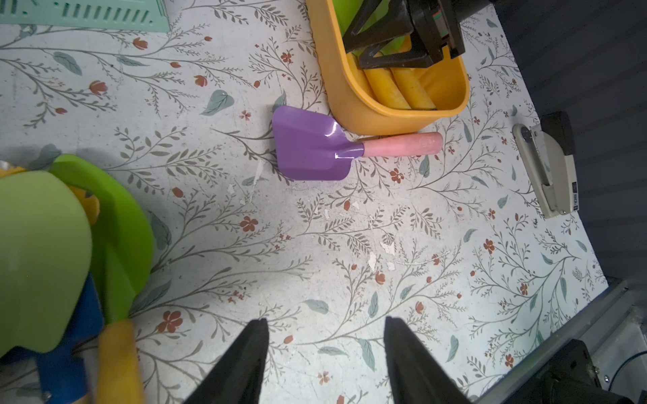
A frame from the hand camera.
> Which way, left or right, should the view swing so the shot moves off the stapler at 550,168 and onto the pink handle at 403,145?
left
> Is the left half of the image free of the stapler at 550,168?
yes
